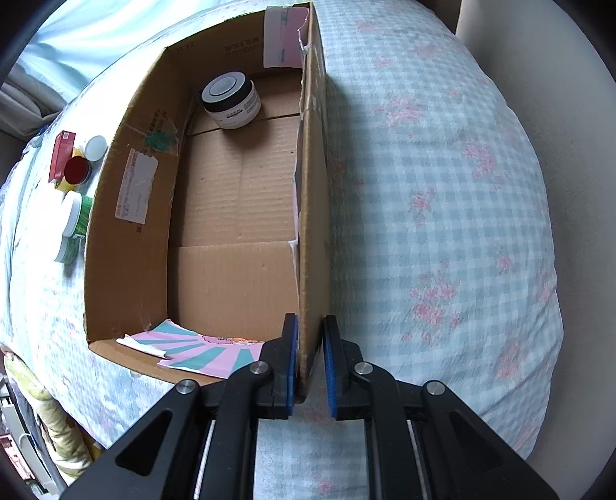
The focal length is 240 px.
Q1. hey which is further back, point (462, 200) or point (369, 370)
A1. point (462, 200)

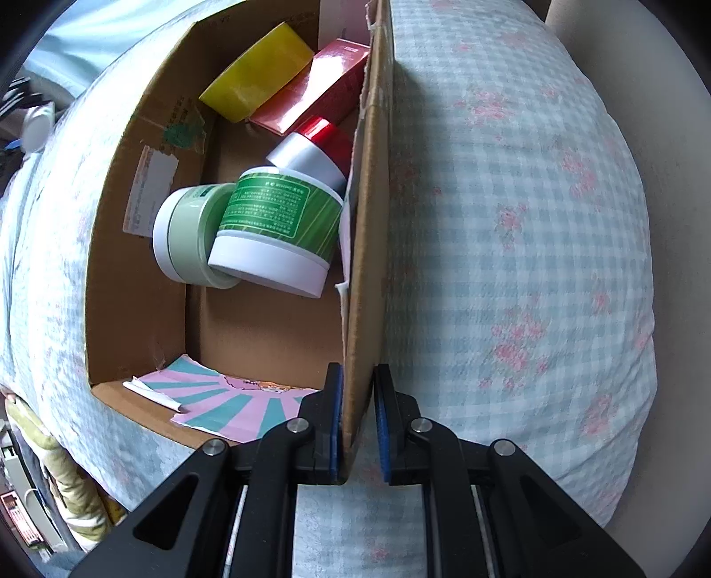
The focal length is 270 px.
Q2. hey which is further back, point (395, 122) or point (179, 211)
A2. point (395, 122)

